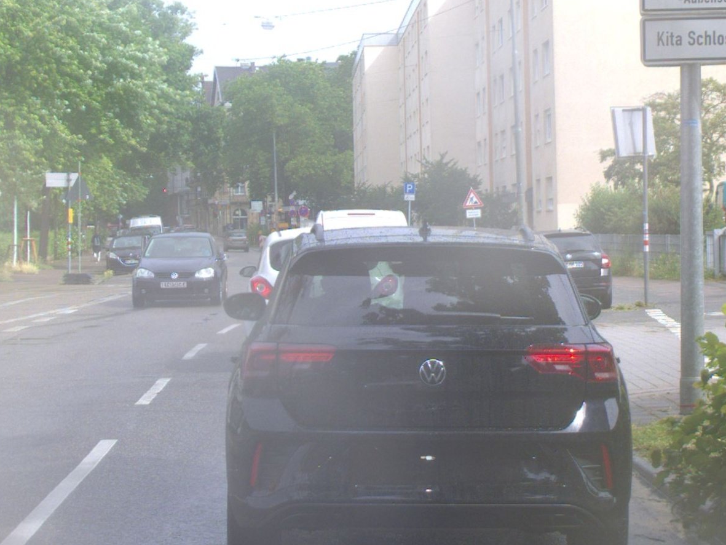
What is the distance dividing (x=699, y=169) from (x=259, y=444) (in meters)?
46.7

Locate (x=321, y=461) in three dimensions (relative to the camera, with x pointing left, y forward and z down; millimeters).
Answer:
(172, 8755, 779)

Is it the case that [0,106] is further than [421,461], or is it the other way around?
[0,106]

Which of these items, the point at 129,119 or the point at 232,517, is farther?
the point at 129,119

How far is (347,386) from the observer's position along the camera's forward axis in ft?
28.7

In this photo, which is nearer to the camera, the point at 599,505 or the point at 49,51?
the point at 599,505

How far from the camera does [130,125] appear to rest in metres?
65.8

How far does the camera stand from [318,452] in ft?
28.7

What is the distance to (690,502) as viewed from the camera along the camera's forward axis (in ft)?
32.4

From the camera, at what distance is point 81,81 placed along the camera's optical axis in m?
64.6

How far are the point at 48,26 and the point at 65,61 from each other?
120 centimetres

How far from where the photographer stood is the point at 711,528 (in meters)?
9.77

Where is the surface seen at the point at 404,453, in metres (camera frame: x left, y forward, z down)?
(-0.17, 8.68, 0.74)

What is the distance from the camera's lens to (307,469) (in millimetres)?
8781

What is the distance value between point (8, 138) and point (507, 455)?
55862mm

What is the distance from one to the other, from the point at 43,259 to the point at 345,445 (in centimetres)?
6944

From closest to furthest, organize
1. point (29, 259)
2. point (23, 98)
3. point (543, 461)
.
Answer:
point (543, 461) → point (23, 98) → point (29, 259)

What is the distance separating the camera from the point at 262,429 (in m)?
8.77

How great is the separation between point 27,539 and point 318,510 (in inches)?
89.1

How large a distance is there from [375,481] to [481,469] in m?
0.44

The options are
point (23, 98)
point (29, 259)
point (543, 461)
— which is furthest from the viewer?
point (29, 259)

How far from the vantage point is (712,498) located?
9.76 m

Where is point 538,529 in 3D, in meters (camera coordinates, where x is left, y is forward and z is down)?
(-0.72, 8.64, 1.04)
